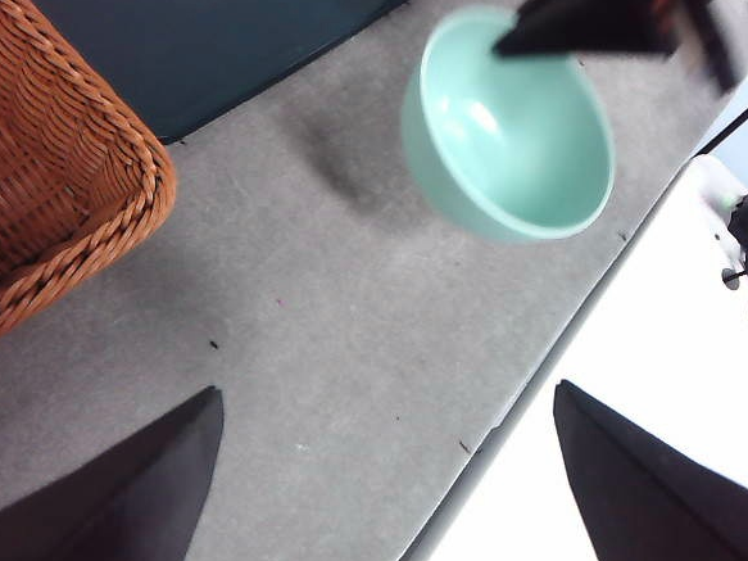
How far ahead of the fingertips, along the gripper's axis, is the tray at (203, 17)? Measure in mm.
300 millimeters
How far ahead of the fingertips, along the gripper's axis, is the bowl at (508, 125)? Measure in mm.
264 millimeters
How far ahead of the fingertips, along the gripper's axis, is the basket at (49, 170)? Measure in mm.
194 millimeters
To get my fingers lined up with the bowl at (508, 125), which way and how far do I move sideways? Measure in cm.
Right by 7.2 centimeters
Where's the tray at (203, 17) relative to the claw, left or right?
Left
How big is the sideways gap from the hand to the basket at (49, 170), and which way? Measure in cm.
Left by 17.7 centimeters
